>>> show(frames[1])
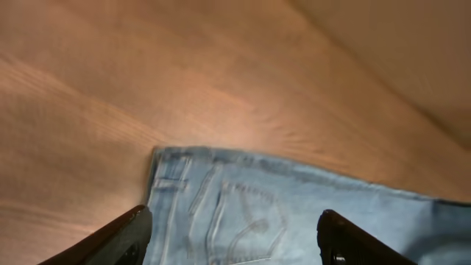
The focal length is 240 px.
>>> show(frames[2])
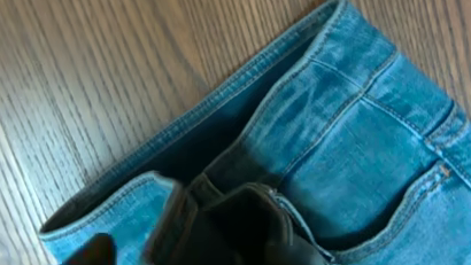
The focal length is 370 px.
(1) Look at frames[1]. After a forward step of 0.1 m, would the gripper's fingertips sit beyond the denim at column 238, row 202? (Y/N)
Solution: N.
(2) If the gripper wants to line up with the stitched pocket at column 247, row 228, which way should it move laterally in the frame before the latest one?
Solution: right
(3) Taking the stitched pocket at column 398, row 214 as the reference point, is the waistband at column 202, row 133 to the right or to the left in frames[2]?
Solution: left
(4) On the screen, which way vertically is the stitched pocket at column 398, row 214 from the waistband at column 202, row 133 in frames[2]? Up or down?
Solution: down
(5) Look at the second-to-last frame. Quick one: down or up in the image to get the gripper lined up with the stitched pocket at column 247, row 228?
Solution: down
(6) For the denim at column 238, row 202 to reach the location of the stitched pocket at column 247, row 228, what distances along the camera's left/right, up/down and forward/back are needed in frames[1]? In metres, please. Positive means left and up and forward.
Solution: -0.017, -0.048, 0.003
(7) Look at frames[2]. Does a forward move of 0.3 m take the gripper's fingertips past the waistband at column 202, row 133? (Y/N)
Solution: Y.
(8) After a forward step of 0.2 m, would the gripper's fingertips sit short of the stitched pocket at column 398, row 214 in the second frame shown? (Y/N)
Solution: N.
